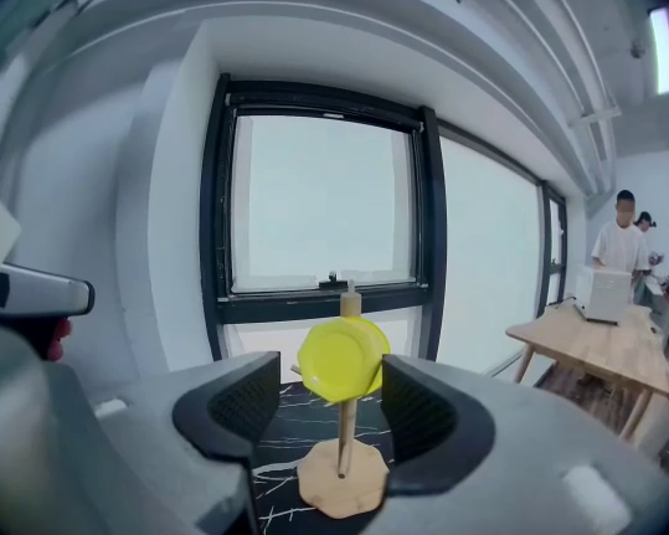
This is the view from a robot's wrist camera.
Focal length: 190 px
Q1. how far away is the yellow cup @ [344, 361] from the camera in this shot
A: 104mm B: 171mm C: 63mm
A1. A

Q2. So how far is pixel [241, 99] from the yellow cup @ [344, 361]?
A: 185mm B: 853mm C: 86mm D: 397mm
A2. B

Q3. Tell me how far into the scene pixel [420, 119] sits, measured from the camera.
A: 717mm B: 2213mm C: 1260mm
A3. A

